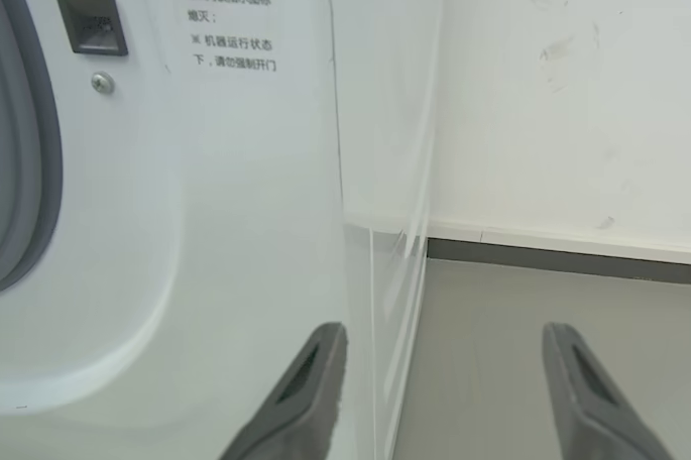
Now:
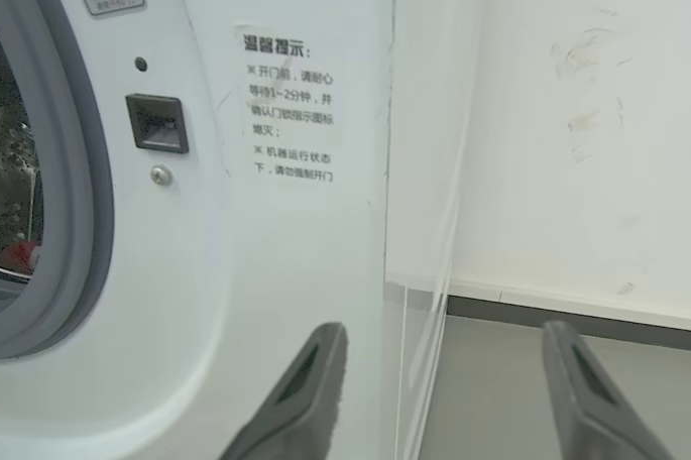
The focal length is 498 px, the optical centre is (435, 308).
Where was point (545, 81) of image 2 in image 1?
[517, 4]
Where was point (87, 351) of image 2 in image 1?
[49, 285]
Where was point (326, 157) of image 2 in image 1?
[267, 44]
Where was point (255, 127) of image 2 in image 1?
[190, 13]
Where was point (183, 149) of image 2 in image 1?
[121, 52]
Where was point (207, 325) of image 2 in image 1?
[166, 245]
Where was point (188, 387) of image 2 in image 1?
[154, 314]
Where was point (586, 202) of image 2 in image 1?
[564, 134]
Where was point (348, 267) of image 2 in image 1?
[302, 169]
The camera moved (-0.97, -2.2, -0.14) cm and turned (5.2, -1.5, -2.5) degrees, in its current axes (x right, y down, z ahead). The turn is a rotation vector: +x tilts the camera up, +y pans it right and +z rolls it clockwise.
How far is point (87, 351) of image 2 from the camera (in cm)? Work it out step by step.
Same point in image 1: (49, 285)
Lens distortion: too large to triangulate
Depth by eye ≈ 28.7 cm
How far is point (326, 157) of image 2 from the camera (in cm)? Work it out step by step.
Same point in image 1: (267, 44)
Lens distortion: small
Without the rotation = (267, 44) rotated by (-5.2, 1.5, 2.5) degrees = (298, 95)
Shift in y = 95 - 157 = -62 px
Pixels from centre = 95 - 308 = -213 px
Depth = (focal length · move down - pixels from centre · move ahead) / shift = (498 · (-2.2) - (-213) · (-0.14)) / (-62) = (-1095.6 - 29.82) / (-62) = -1125.42 / (-62) = 18.2 cm
